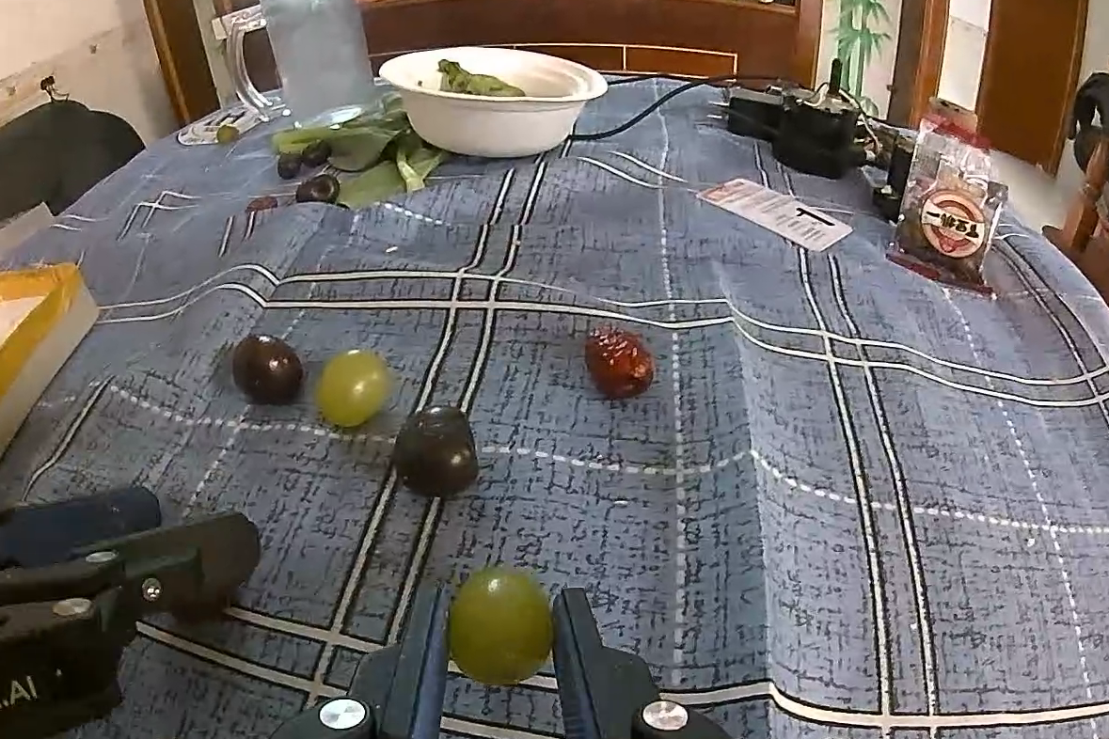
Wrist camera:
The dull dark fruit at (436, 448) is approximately 1.0 in in width.
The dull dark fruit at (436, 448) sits 6.3 in from the camera.
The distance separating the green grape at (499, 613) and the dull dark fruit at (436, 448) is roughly 2.5 in.
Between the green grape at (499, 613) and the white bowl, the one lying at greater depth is the white bowl.
